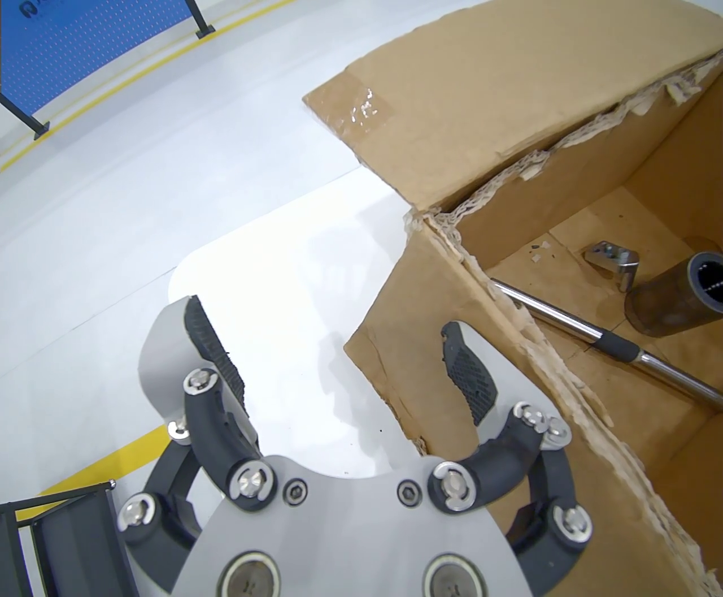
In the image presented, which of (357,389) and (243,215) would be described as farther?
(243,215)

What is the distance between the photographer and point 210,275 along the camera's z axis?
31.0 centimetres

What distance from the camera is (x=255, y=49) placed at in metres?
1.629

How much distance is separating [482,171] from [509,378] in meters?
0.092

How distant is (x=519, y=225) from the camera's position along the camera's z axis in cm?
20.2

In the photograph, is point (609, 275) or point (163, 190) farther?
point (163, 190)

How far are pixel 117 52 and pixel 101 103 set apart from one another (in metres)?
0.387

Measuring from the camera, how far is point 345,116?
152 mm

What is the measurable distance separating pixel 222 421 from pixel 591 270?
34.0cm

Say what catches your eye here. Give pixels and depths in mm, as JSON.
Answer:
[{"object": "small metal block", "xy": [613, 261], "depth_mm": 235}]

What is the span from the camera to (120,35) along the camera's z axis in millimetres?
1616

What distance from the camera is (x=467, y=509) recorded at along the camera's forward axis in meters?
0.054

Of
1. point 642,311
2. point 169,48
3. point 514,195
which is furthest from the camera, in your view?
point 169,48

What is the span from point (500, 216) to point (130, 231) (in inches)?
62.79

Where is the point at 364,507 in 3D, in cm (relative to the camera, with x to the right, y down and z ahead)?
(0.3, 4.2, 5.5)

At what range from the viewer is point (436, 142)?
13.0 centimetres

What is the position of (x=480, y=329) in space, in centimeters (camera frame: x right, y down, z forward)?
(5.3, 1.0, 11.0)

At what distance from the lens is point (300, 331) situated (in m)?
0.276
